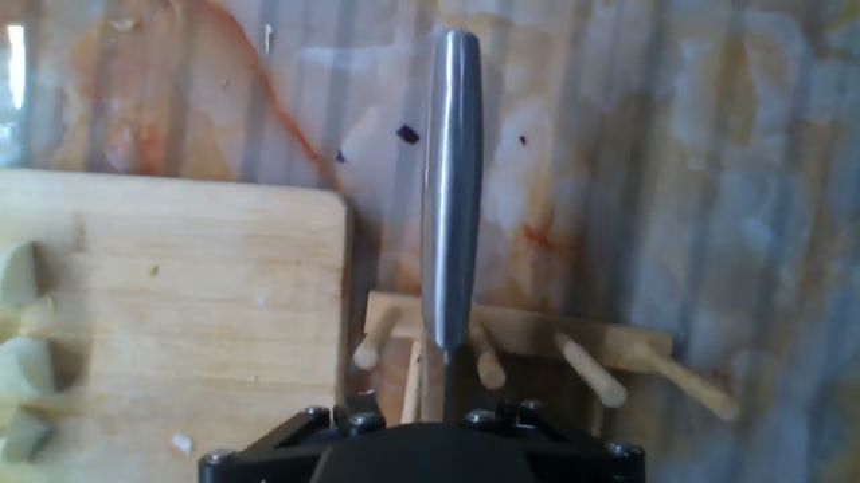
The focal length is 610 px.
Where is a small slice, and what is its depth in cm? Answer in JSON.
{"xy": [19, 293], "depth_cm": 29.1}
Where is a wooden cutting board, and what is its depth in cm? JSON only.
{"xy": [190, 313], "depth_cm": 30.3}
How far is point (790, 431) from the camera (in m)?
0.33
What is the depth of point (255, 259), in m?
0.30
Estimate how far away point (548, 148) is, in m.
0.32
